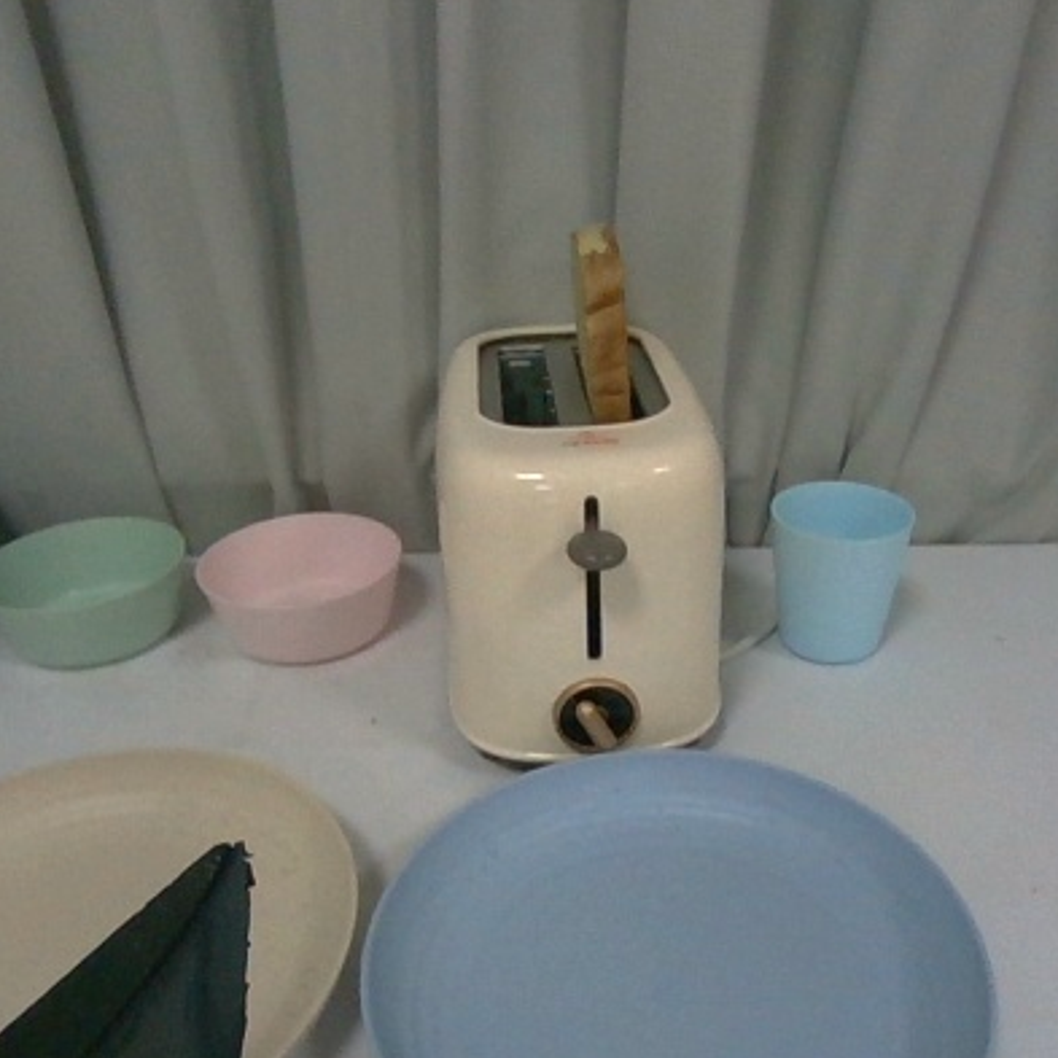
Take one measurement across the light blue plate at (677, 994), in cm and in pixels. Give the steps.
Physical span ≈ 21.7 cm
Opposite edges: (364, 997), (992, 997)
Span in the image = 992 - 364 = 628 px
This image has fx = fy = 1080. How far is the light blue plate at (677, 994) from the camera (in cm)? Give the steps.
Distance from the camera = focal length * physical span / span in the image = 1080 * 21.7 / 628 = 37.3 cm
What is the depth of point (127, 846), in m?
0.47
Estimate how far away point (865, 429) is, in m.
0.66
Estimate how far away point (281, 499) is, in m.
0.68
